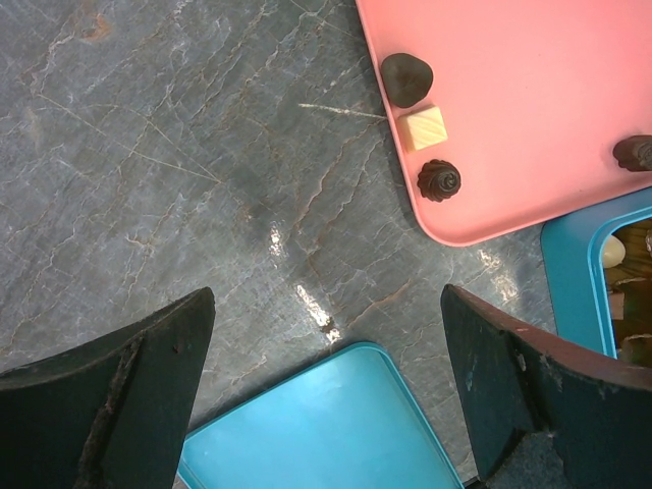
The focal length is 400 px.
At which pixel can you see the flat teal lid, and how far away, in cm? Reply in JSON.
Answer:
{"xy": [316, 428], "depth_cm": 31.4}

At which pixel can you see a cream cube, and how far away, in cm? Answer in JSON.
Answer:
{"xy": [423, 128], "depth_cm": 26.1}

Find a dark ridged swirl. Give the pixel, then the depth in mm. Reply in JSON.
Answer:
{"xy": [439, 179], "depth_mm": 267}

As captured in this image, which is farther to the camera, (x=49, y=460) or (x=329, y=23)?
(x=329, y=23)

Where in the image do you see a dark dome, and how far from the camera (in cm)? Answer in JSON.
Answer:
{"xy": [406, 78], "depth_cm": 25.0}

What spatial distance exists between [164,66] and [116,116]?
0.151ft

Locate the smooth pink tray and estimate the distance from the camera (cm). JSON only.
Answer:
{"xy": [530, 102], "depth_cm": 27.7}

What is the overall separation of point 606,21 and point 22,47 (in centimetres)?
38.6

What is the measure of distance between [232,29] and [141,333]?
0.229 meters

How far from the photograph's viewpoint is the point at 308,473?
0.321 m

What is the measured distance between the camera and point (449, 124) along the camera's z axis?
10.86 inches

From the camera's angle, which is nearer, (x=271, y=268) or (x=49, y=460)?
(x=49, y=460)

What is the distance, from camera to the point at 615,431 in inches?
2.32

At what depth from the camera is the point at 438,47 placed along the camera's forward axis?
0.872ft

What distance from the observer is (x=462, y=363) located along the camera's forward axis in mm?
126

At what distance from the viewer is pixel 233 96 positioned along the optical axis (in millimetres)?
266

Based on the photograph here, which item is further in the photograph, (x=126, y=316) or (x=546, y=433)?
(x=126, y=316)

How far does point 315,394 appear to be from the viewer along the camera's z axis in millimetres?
308

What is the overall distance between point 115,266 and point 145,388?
219 millimetres

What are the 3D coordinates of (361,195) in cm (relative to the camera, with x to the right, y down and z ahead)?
(2.1, -3.6, 28.4)

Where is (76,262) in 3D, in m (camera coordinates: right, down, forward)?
(-0.180, 0.011, 0.280)

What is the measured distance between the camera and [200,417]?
1.014ft
